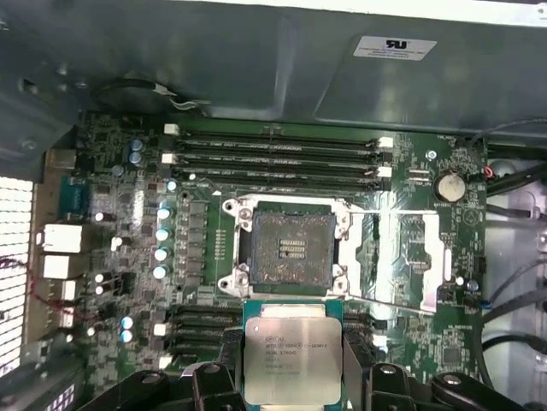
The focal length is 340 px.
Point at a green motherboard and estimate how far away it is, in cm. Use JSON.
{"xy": [129, 215], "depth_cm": 24.2}
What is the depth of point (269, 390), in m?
0.148
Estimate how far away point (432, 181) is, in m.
0.250
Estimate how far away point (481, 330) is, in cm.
23.6
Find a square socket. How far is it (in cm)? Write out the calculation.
Location: (291, 247)
Opposite edges: (252, 248), (334, 251)
Apparent size = √((334 - 252)² + (251 - 248)²) = 82 px
Real size ≈ 5.8 cm
Distance = focal length · real size / apparent size = 340 · 5.8 / 82 = 24.0 cm
